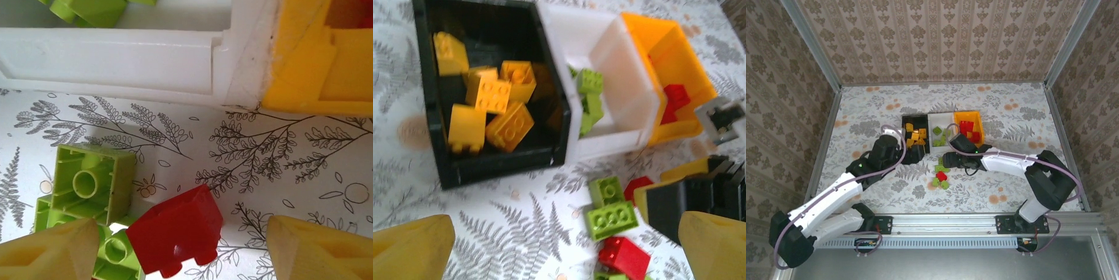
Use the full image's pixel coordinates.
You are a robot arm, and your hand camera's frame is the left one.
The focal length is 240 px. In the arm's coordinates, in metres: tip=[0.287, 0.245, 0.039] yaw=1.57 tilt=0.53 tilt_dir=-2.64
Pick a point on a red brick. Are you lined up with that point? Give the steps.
Red brick: at (178, 231)
Where the gripper would land: (182, 228)
Offset right in the picture: about 0.000 m
Offset up in the picture: about 0.001 m
Picture right, in the arm's axes = (cos(yaw), sin(yaw)) = (cos(1.57), sin(1.57)) = (0.001, 1.000)
Picture up, in the arm's axes = (-sin(yaw), cos(yaw)) = (-1.000, 0.001)
Move = offset right * picture right + offset up * picture up = 0.000 * (0.001, 1.000) + 0.001 * (-1.000, 0.001) = (-0.001, 0.000) m
New position = tip + move = (0.287, 0.245) + (-0.001, 0.000) = (0.286, 0.245) m
Length of the move = sqrt((-0.001)^2 + 0.000^2) = 0.001 m
Lined up (within 0.02 m)? 0.001 < 0.02, so yes
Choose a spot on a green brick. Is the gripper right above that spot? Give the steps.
Green brick: at (92, 182)
Where the gripper would land: (182, 228)
Offset right in the picture: about -0.047 m
Offset up in the picture: about 0.015 m
Picture right, in the arm's axes = (cos(yaw), sin(yaw)) = (cos(1.57), sin(1.57)) = (0.001, 1.000)
Picture up, in the arm's axes = (-sin(yaw), cos(yaw)) = (-1.000, 0.001)
Move = offset right * picture right + offset up * picture up = -0.047 * (0.001, 1.000) + 0.015 * (-1.000, 0.001) = (-0.015, -0.047) m
New position = tip + move = (0.287, 0.245) + (-0.015, -0.047) = (0.272, 0.198) m
Length of the move = sqrt((-0.015)^2 + (-0.047)^2) = 0.049 m
Lined up (within 0.02 m)? 0.049 >= 0.02, so no
